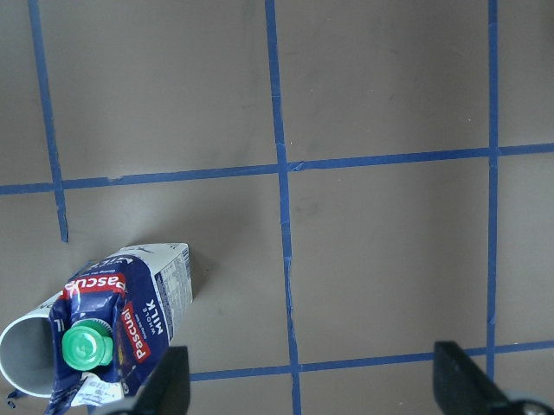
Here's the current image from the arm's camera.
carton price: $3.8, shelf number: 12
Prompt: Distance of point (525,393) from the lens? I need it in meters. Round it.
Response: About 0.50 m.

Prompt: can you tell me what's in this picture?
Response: a milk carton with a green cap and a white cylindrical object sit on a grey surface marked with a grid of blue tape, with dark gripper tips at the bottom edge.

Prompt: What is the true 3D distance from point (85,133) to the milk seen at (120,320)? I need it in meters. Round it.
Response: About 0.24 m.

Prompt: Which has the lower depth value, point (85,133) or the milk seen at (120,320)?
Response: The milk seen at (120,320).

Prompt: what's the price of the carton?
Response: the carton costs $3.8.

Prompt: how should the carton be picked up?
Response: grip its sides gently, keep it upright

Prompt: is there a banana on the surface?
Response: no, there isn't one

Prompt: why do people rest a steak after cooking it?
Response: so it keeps its juices

Prompt: Say the depth of point (402,252). I need it in meters. Round it.
Response: About 0.46 m.

